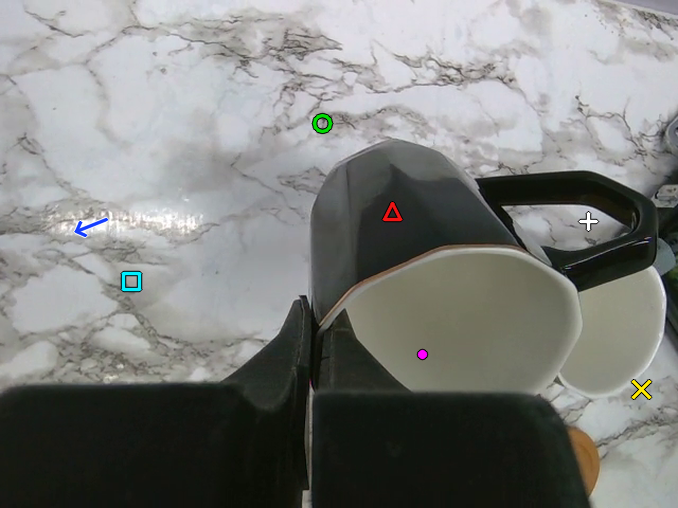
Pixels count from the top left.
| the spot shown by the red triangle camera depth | 126 mm |
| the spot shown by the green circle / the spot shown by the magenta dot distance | 191 mm |
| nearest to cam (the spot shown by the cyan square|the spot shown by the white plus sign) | the spot shown by the cyan square |
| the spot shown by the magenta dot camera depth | 155 mm |
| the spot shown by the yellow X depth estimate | 404 mm |
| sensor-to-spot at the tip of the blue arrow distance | 254 mm |
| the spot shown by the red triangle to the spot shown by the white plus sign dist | 309 mm |
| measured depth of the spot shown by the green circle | 287 mm |
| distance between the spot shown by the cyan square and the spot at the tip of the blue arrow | 44 mm |
